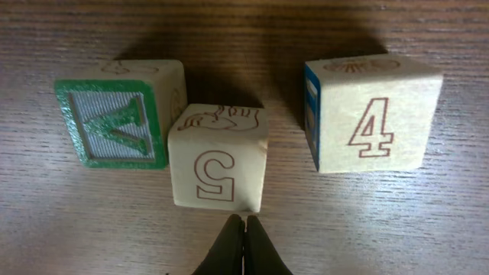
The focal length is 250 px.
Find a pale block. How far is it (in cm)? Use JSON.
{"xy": [218, 137], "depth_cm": 7.4}
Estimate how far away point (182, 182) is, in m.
0.079
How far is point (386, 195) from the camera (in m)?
0.116
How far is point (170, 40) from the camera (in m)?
0.092
